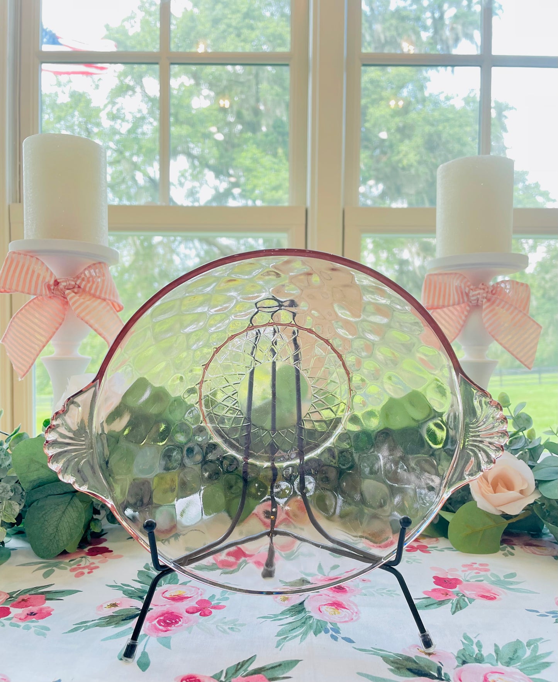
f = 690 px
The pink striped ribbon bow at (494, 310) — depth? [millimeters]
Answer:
642 mm
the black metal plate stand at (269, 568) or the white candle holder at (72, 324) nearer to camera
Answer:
the black metal plate stand
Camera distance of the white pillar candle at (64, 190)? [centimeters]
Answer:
60.1 cm
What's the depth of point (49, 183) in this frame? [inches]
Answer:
23.6 in
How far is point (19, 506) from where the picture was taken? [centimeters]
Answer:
55.3 cm
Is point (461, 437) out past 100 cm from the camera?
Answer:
no
